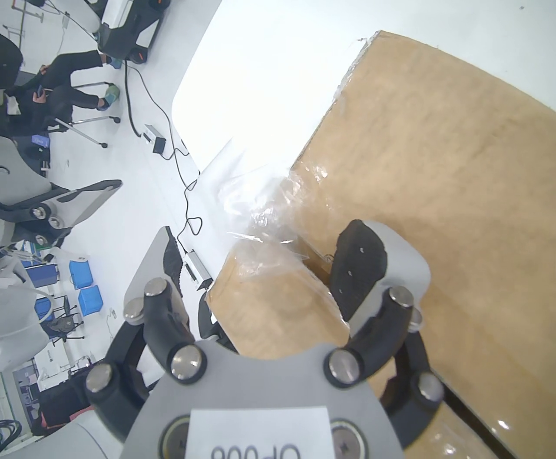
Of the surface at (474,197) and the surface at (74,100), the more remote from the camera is the surface at (74,100).
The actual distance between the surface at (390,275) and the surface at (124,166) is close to 2392 millimeters.
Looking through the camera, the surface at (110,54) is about 1370 millimeters away.
